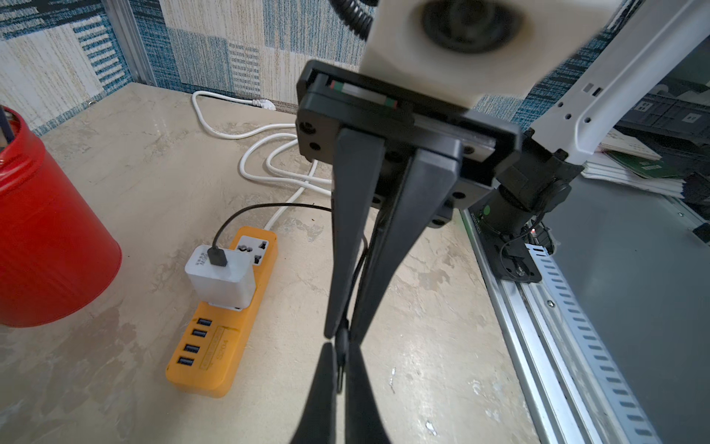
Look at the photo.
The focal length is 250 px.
1. How far in the gripper's pointing direction does the orange power strip at (203, 366) lie beyond the fingertips?
(A) 71 mm (B) 40 mm
A
2. Find the depth of the white charger block at (225, 285).
(A) 215 mm (B) 144 mm
A
3. left or right of the jaws: the orange power strip at (203, 366)
(A) left (B) right
A
